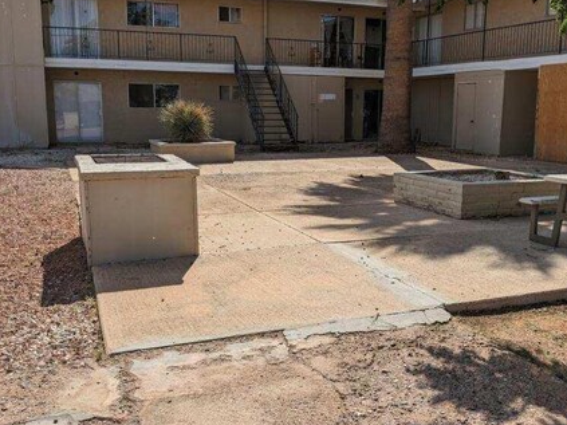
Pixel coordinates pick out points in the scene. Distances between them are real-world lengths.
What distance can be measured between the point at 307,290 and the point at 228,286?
68 centimetres

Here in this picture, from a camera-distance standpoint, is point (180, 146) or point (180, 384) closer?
point (180, 384)

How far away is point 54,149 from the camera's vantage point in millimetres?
19283

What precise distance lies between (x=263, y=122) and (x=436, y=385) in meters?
16.9

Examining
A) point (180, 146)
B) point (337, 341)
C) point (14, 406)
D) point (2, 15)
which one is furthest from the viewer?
point (2, 15)

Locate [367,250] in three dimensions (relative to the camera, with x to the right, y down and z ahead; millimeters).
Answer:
(896, 396, 6500)

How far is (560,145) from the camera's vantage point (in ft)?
53.4

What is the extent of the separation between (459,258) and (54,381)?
13.1 ft

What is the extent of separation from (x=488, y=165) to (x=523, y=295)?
36.6 feet

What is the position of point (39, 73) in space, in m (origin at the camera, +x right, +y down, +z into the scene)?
(-7.51, -4.31, 19.18)

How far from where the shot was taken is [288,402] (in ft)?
11.1

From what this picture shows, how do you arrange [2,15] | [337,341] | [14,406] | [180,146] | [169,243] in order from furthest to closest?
[2,15] → [180,146] → [169,243] → [337,341] → [14,406]

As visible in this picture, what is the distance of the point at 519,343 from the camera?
166 inches

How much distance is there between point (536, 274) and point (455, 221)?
8.04ft

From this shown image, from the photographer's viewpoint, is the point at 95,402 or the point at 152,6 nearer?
the point at 95,402

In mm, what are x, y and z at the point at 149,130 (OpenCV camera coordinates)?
(-4675, -2867, 21659)

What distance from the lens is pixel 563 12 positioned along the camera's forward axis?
23.9 feet

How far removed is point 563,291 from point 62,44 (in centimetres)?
1888

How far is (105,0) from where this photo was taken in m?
20.4

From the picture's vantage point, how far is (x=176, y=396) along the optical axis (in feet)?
11.4

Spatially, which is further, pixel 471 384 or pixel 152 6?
pixel 152 6

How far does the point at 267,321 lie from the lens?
447 centimetres

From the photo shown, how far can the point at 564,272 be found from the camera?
561 centimetres
